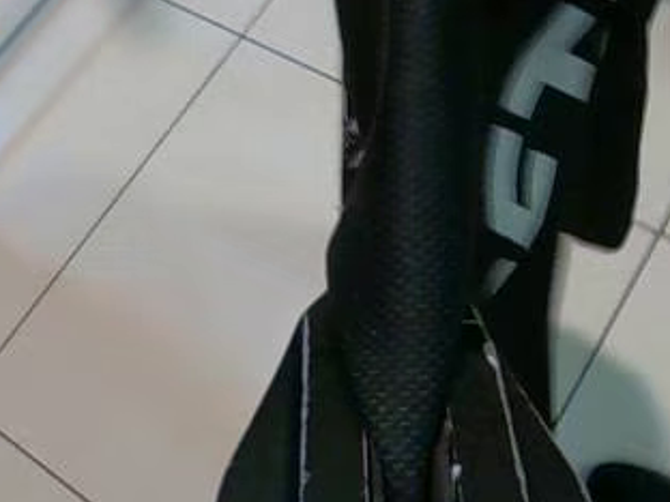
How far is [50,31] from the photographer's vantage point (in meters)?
1.074

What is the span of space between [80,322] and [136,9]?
402 millimetres

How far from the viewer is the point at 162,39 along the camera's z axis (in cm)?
105.2

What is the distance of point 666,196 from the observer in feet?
2.940

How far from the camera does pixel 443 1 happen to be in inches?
3.96

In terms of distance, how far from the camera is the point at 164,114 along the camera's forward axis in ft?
3.346

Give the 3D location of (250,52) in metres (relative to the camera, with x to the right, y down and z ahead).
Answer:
(-0.103, -0.240, 1.033)

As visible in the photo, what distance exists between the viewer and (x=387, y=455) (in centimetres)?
7.7

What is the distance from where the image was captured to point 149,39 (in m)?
1.054

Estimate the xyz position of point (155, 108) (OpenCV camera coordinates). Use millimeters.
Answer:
(-214, -171, 1024)

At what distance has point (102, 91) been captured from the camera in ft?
3.413

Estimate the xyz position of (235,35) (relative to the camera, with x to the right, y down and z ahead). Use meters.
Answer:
(-0.122, -0.263, 1.042)

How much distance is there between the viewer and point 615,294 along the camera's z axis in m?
0.866

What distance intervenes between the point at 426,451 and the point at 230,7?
1.036 metres

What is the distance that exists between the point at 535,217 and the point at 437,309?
83mm
